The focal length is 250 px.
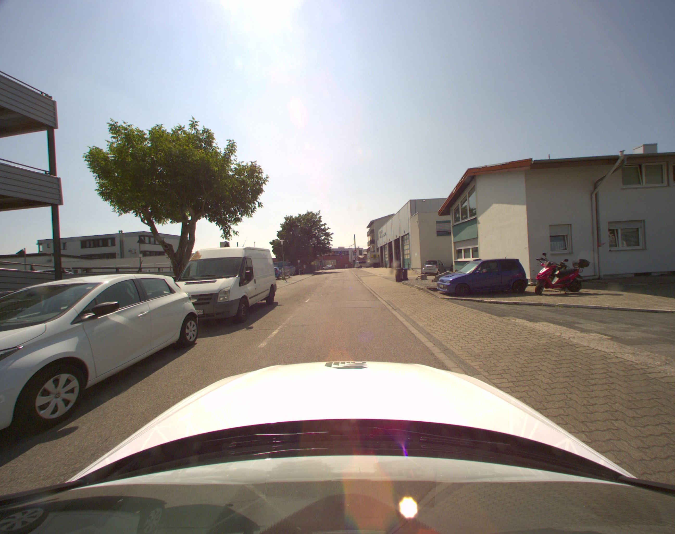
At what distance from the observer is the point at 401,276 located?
18.1m

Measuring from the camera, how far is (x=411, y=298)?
978 centimetres

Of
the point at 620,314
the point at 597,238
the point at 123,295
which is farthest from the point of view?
the point at 597,238

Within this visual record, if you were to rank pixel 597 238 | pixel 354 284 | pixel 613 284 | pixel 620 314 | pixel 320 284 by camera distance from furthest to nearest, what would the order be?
pixel 320 284, pixel 354 284, pixel 597 238, pixel 613 284, pixel 620 314

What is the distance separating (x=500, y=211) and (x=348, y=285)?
1006 cm

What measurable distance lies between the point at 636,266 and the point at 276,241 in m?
48.0

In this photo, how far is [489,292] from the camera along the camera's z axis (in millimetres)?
10181

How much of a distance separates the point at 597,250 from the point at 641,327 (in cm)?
946

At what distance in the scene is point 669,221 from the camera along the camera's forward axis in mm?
11657

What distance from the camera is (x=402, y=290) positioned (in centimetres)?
1259

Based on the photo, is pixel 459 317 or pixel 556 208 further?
pixel 556 208

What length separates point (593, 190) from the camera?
11558 mm

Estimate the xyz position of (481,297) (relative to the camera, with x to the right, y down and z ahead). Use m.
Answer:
(4.98, 1.12, 9.00)

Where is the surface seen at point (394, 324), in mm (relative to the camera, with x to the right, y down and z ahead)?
(1295, 1452, 6275)

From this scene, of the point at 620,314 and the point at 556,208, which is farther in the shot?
the point at 556,208

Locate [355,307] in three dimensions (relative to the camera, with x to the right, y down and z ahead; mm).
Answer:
(456, 1450, 8963)

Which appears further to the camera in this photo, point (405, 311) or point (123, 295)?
point (405, 311)

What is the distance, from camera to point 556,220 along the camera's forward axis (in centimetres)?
1168

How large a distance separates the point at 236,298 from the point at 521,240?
42.1 ft

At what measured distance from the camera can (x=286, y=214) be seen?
50.3 metres

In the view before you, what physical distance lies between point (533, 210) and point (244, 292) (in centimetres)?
1286

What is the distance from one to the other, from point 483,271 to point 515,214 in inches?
193

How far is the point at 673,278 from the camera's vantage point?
988cm
